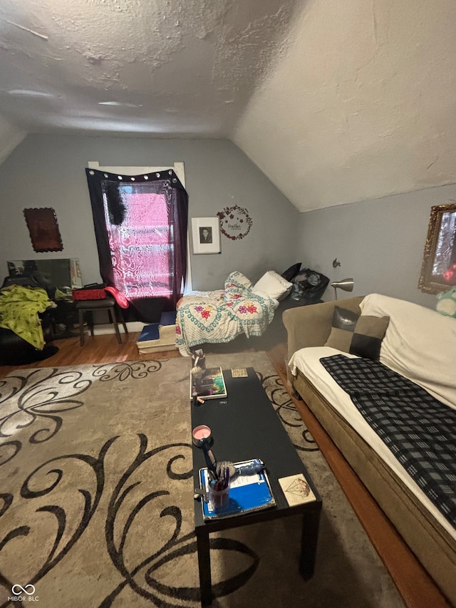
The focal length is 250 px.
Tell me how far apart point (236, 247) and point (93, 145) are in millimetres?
2214

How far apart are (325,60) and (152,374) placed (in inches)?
105

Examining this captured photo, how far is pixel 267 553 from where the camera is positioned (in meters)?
1.09

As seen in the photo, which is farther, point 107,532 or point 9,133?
point 9,133

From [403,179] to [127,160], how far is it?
3085 millimetres

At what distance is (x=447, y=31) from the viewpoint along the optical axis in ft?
3.30

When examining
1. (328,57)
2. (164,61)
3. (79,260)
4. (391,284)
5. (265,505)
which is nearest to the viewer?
(265,505)

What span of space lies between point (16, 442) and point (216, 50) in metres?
2.91

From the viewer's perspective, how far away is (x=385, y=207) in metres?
2.09

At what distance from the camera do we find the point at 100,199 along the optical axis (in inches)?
127

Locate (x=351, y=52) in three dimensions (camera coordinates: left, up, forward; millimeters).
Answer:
(-638, 1298, 1295)

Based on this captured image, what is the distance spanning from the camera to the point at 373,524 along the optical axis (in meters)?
1.19

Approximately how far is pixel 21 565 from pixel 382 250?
292 cm

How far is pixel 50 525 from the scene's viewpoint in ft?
4.01

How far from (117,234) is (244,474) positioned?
3.23m

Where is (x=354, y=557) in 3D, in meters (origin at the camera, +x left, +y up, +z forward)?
(-0.54, -1.09, 1.08)

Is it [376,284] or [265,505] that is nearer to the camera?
[265,505]

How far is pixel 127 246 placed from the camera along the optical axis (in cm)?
341

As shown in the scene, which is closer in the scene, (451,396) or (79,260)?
(451,396)

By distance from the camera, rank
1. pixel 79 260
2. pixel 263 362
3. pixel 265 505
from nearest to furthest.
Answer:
pixel 265 505 < pixel 263 362 < pixel 79 260

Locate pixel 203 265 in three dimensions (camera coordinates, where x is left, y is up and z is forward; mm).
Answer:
(362, 567, 3699)

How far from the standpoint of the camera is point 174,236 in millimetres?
3475

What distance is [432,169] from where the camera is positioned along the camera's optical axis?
161 cm
